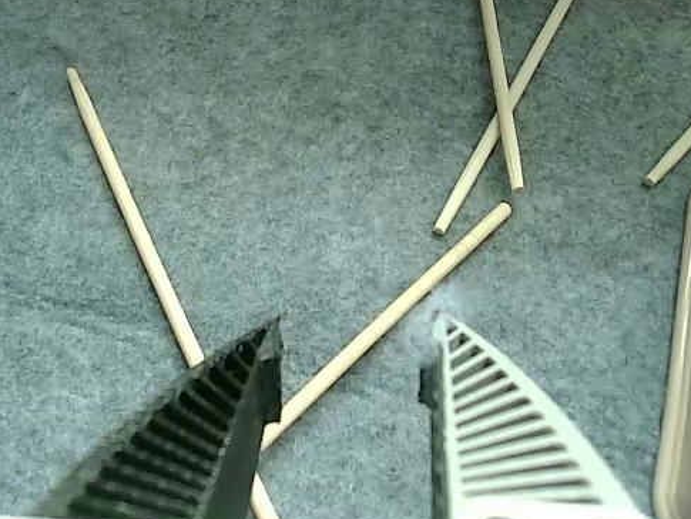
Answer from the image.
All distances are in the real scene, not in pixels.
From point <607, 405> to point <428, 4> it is 17.8 centimetres.
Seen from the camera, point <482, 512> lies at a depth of 7.9 centimetres.
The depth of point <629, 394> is 21.8 centimetres.
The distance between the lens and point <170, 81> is 25.7 centimetres.
